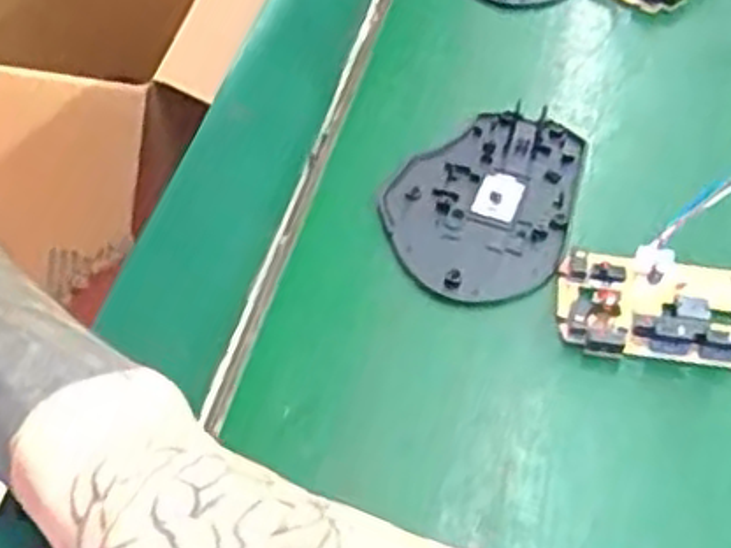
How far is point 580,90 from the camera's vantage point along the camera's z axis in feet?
1.57

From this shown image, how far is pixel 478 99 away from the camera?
0.47 m

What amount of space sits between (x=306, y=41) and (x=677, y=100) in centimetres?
17.3

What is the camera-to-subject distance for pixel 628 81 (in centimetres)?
48.8

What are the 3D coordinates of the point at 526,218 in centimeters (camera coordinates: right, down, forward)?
(6.4, -2.2, 41.8)

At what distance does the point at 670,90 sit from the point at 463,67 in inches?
3.73

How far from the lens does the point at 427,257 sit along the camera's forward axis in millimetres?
401

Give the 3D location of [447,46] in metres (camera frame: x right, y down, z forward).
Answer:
(0.039, -0.110, 0.503)

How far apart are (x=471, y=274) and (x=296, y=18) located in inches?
7.17

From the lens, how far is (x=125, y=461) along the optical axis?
0.855 ft

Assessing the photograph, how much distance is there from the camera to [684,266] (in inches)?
15.66

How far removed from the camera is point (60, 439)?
10.41 inches

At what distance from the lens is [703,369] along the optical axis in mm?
370

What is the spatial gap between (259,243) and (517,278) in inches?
5.05

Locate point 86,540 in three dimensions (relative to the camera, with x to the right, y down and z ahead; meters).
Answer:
(-0.069, 0.066, 0.251)

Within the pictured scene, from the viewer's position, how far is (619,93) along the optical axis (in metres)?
0.48
